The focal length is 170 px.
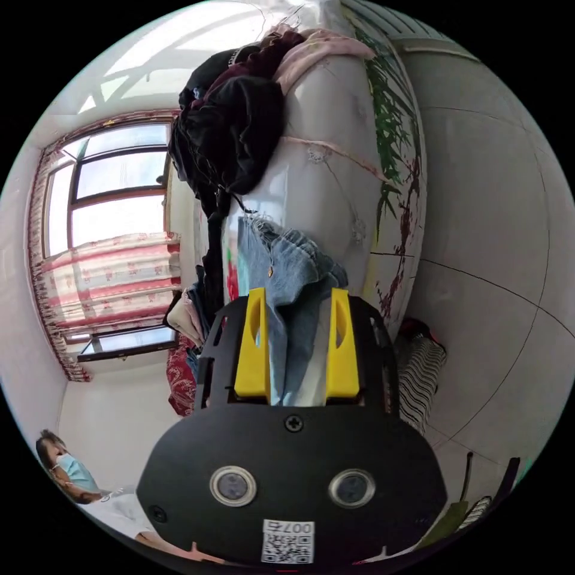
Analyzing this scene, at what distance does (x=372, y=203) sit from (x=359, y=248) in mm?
84

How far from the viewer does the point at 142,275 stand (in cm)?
162.8

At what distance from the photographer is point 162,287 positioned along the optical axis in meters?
1.799

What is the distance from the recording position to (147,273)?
1.651 m

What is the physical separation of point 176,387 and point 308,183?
198.5 centimetres

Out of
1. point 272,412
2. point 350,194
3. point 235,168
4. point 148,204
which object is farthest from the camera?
point 148,204

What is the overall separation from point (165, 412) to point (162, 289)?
1548 millimetres

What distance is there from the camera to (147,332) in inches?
72.86

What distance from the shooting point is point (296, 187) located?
214 mm

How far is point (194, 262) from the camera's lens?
6.562 ft

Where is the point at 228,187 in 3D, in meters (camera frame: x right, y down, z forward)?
(-0.154, -0.264, 0.356)

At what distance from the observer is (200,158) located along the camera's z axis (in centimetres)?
31.7

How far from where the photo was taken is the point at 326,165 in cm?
18.1

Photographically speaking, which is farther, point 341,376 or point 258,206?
point 258,206

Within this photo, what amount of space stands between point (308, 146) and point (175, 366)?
2.198 metres

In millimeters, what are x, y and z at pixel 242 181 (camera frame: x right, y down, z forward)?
(-102, -241, 309)

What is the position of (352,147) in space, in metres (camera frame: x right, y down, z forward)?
(0.089, -0.207, 0.176)

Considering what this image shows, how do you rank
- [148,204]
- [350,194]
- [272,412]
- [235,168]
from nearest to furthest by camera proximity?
[272,412], [350,194], [235,168], [148,204]

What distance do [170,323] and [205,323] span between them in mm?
264

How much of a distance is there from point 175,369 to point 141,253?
144.4 cm

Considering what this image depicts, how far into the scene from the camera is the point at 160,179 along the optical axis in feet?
4.975

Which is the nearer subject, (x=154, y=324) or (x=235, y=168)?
(x=235, y=168)

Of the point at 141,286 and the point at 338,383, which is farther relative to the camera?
the point at 141,286
